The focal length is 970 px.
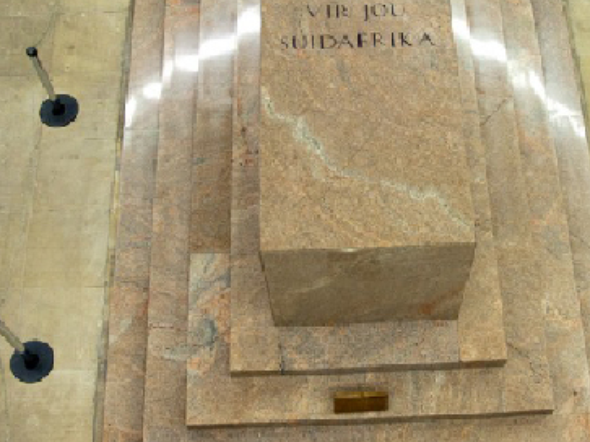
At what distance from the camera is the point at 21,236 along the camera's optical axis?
25.3ft

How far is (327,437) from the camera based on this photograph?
261 inches

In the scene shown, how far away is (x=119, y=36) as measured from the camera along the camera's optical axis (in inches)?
334

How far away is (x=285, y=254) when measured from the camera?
549 cm

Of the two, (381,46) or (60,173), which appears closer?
(381,46)

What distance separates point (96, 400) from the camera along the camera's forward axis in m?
7.15

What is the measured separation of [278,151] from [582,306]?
112 inches

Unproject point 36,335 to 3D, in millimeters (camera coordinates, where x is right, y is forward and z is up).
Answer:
(-1902, 7377, -837)

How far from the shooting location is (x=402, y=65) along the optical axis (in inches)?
230

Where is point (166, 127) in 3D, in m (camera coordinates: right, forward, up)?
(-1.01, 7.71, 0.74)

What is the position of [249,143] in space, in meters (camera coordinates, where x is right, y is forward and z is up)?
(-0.32, 6.85, 0.55)

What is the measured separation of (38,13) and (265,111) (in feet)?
12.4

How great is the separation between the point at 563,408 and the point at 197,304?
8.55 ft

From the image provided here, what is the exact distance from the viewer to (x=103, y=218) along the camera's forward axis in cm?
774

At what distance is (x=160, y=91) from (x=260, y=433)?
2.97 m

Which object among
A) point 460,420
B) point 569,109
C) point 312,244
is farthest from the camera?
point 569,109

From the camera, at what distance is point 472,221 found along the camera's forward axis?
5.50 metres

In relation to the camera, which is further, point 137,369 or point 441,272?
point 137,369

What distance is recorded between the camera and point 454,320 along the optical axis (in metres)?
6.36

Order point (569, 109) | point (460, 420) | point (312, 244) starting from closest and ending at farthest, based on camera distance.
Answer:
point (312, 244)
point (460, 420)
point (569, 109)

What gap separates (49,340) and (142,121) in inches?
73.8

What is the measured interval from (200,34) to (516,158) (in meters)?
2.77
